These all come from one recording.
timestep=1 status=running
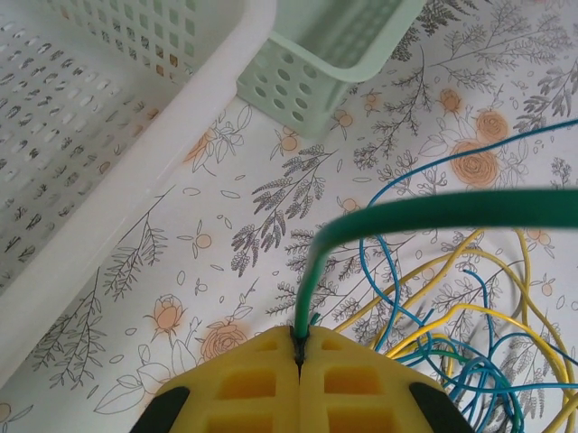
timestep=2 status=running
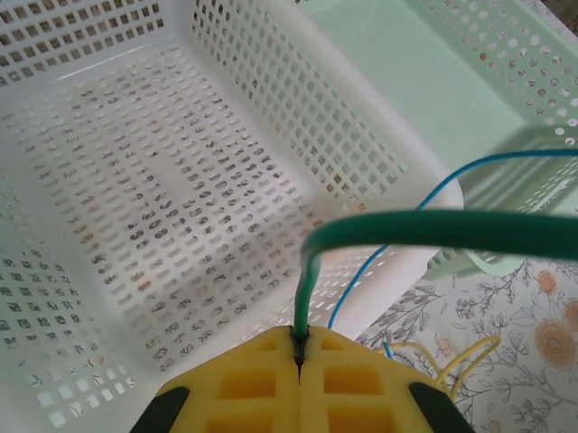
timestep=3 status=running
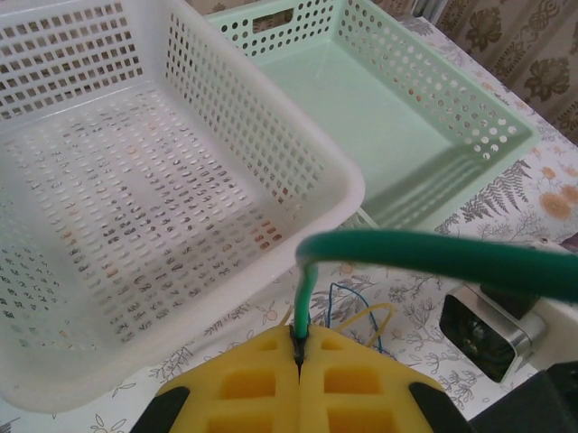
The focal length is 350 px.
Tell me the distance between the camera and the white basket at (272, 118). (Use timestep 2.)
31.5 centimetres.
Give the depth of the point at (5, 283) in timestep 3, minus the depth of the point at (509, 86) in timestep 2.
-12.6 centimetres.
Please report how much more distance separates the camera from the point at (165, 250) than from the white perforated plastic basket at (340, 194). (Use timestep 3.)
4.9 centimetres.
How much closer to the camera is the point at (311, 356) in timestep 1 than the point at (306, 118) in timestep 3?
22.8 centimetres.
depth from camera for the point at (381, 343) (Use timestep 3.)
32.0 centimetres.
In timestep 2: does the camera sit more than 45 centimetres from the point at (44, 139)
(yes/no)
No.
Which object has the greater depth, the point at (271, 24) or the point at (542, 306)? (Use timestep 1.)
The point at (542, 306).
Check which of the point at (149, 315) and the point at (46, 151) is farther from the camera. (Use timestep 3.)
The point at (46, 151).
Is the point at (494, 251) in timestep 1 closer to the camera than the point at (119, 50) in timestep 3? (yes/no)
Yes.
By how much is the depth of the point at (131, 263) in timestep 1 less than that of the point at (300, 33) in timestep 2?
4.4 centimetres.
